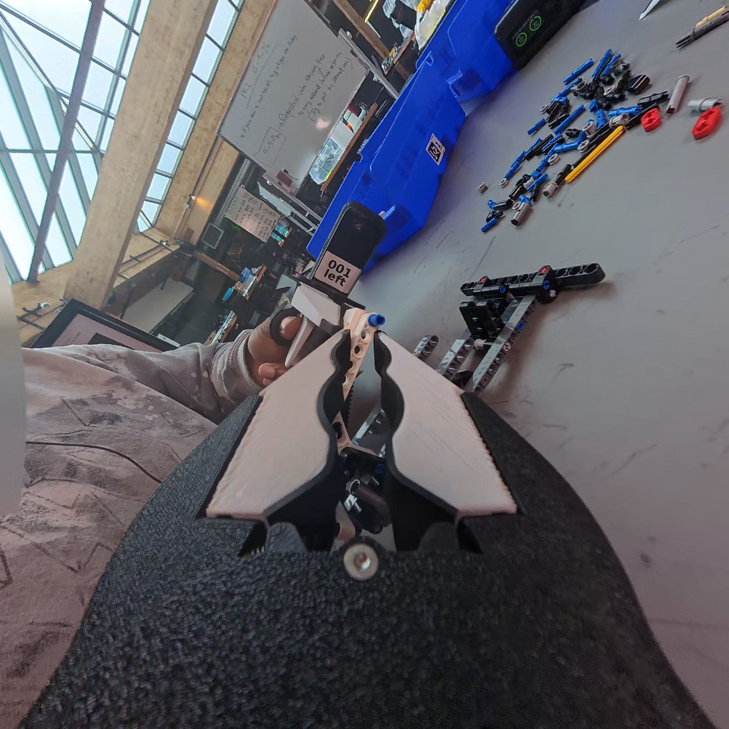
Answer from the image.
Give me the depth of point (194,373). Measure in feet. Tell me briefly. -> About 1.3 feet.
Depth estimate for point (239,21), please. Measure in feet. Answer in a sentence. -> The camera is 15.5 feet from point (239,21).
which of point (439,19) and point (336,158) does the camera see from farther away
Answer in a sentence. -> Point (336,158) is deeper.
Depth to point (102,342), please. Measure in feet. Tell me briefly. -> Close to 2.3 feet.
